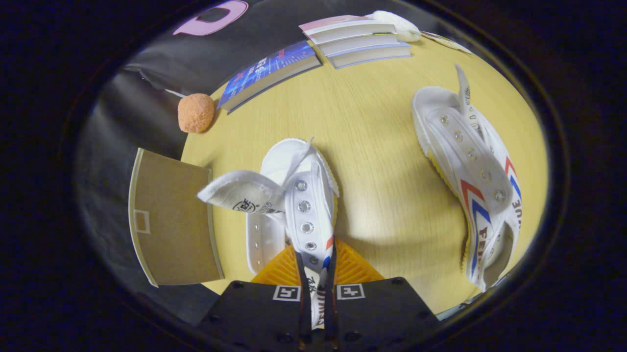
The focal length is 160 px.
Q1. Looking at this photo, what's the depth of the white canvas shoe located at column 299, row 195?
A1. 124 millimetres.

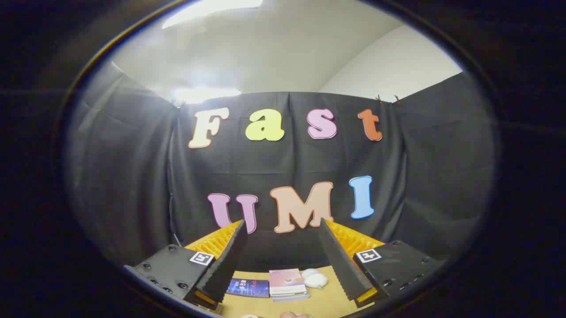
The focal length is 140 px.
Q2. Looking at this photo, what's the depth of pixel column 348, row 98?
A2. 1027 millimetres.

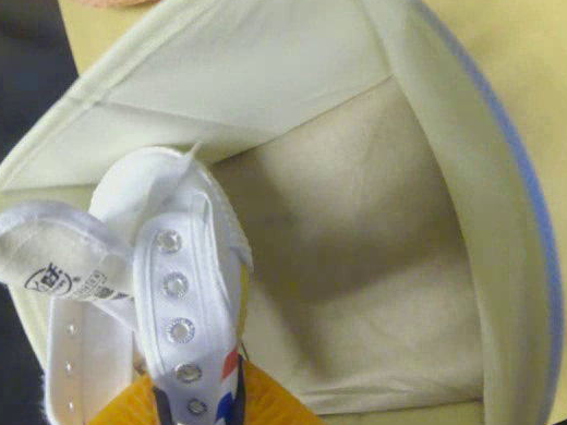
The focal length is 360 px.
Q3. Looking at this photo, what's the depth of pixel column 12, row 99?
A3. 358 millimetres.

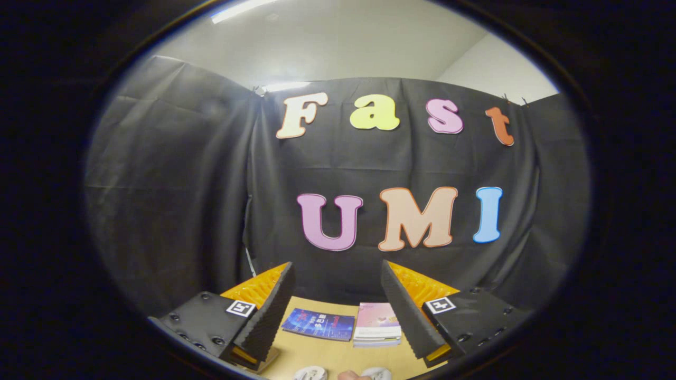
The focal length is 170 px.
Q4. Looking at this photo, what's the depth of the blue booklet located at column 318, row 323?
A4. 481 millimetres.

